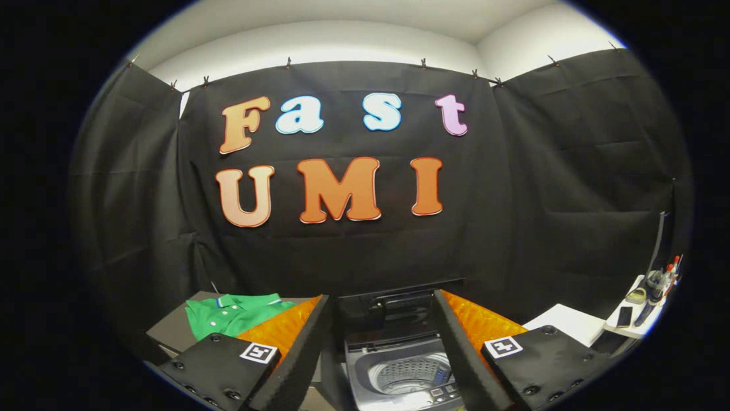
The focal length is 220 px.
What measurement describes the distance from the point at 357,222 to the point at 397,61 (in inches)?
45.63

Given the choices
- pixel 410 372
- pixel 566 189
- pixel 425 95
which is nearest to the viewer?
pixel 410 372

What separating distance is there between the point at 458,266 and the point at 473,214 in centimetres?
34.3

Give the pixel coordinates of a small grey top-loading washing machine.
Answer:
(405, 377)

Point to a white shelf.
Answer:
(639, 308)

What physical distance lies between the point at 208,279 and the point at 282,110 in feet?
3.67

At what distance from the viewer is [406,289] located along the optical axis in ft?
1.76

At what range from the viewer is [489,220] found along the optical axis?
1.08 metres

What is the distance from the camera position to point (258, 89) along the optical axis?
3.063ft

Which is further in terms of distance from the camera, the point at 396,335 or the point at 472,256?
the point at 472,256

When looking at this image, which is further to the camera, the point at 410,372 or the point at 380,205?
the point at 380,205

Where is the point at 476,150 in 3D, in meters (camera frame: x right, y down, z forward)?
(0.628, -0.367, 1.083)

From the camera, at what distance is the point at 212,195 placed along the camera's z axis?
0.93 meters

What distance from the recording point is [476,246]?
1083 millimetres

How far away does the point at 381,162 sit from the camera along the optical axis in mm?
1014

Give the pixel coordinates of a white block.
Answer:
[568,325]

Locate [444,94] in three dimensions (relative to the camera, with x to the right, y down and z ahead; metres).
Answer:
(0.455, -0.758, 1.063)

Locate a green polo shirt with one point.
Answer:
(232, 312)

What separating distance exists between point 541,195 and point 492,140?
0.48 meters

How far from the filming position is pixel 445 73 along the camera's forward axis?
1073 mm

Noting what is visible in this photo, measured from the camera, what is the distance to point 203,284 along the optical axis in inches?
34.55
